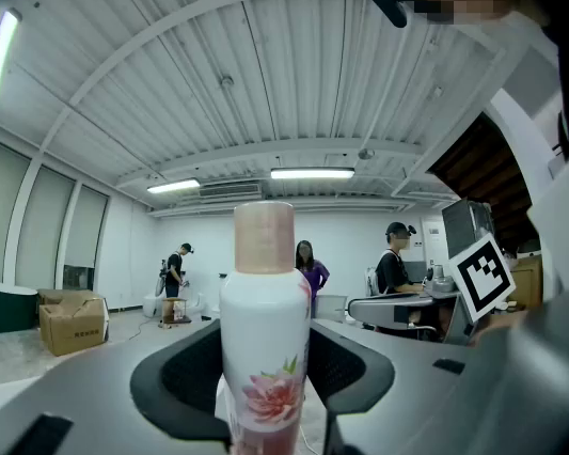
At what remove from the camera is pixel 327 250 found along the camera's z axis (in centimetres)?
331.3

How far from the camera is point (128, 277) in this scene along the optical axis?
2.63 m

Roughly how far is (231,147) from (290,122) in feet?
2.98

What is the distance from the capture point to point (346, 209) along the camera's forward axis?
3402mm

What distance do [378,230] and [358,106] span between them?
2.60 metres

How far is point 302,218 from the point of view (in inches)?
138.69

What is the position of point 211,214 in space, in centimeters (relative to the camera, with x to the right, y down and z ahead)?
(-175.7, -34.6, 368.0)

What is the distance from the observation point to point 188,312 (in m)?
2.50

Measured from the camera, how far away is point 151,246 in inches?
135.70

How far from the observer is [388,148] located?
1.98 metres

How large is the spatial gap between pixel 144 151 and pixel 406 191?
193.57 inches

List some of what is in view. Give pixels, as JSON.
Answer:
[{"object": "bottle", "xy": [264, 359]}]

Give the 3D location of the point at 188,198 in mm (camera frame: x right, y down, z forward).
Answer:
(-2248, -732, 3396)

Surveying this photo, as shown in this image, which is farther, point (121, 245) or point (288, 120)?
point (121, 245)

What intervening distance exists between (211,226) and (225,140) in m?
2.20

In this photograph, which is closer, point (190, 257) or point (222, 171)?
point (222, 171)

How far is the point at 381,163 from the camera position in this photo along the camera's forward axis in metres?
2.54
